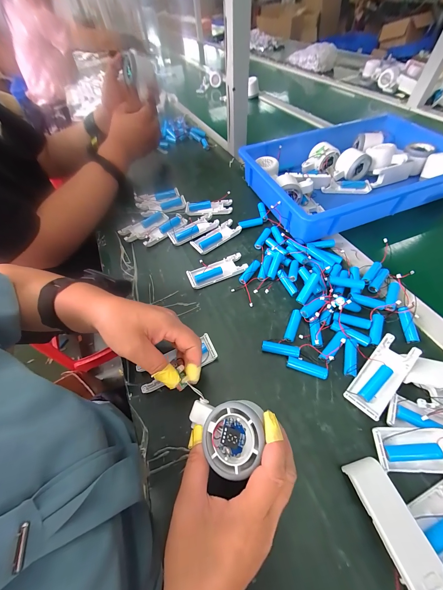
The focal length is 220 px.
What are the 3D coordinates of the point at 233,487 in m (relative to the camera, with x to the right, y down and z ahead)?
(0.010, 0.160, 0.190)

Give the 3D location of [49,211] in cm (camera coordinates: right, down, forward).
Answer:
(-33.4, -16.3, 42.0)

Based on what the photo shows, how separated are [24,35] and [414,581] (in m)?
1.96

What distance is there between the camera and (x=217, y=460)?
0.20 meters

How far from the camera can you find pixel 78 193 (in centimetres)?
44.5

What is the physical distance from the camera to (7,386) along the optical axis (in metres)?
0.21

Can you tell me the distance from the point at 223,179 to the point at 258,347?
0.45m

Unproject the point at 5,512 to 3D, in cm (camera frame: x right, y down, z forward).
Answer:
(-15.0, 15.0, 16.0)

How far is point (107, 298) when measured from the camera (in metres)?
0.25

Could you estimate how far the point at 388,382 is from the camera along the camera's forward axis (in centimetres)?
27.2

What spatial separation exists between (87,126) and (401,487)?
89.3cm

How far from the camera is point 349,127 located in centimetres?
53.1

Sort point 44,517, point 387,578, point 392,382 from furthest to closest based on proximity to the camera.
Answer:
point 392,382, point 387,578, point 44,517

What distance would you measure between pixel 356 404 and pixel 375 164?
504mm

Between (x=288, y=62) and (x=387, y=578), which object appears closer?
(x=387, y=578)

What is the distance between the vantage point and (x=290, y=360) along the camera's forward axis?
11.89 inches

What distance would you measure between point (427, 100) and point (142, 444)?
3.949ft

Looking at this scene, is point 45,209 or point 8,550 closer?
point 8,550

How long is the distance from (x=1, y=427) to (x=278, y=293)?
34.9 centimetres

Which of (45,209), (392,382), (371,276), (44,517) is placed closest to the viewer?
(44,517)

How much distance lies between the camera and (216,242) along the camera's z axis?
1.414ft

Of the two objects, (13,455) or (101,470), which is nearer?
(13,455)

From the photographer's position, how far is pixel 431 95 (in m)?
0.69
